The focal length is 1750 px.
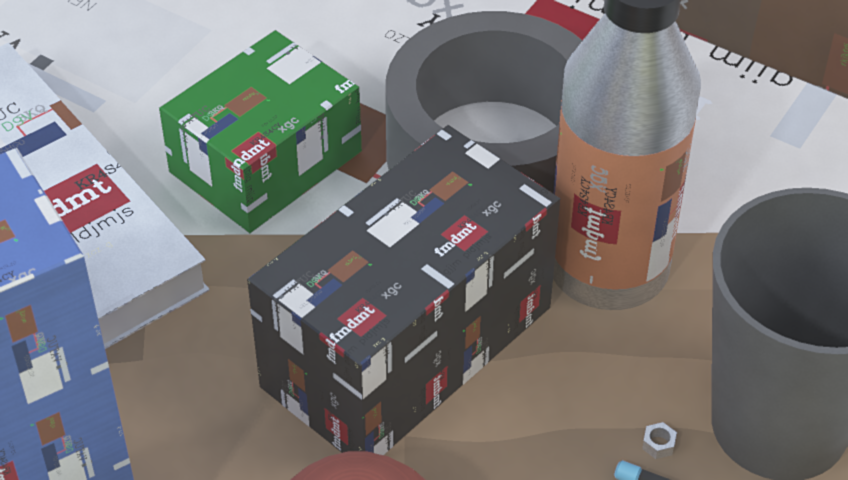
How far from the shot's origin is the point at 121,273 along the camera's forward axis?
2.550 ft

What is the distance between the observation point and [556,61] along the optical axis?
0.840 meters

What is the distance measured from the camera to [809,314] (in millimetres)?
741

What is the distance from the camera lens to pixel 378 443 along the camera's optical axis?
2.393 ft

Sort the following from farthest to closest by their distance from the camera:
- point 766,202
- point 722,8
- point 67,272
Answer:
point 722,8, point 766,202, point 67,272

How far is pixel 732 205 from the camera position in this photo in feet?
2.748

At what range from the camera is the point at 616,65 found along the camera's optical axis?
695mm

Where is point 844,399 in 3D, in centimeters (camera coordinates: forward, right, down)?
(67.7, 16.3, 6.2)

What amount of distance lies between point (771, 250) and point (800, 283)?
2.5 centimetres

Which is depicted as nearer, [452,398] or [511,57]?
[452,398]

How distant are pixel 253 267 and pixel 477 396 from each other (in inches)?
4.95

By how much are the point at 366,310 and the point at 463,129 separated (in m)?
0.199

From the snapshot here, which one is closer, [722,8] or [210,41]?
[210,41]

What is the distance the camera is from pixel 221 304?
79.4 cm

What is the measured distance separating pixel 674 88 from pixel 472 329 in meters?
0.133

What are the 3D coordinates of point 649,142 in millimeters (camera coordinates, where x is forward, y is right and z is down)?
(711, 92, -40)

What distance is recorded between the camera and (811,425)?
69.1 centimetres
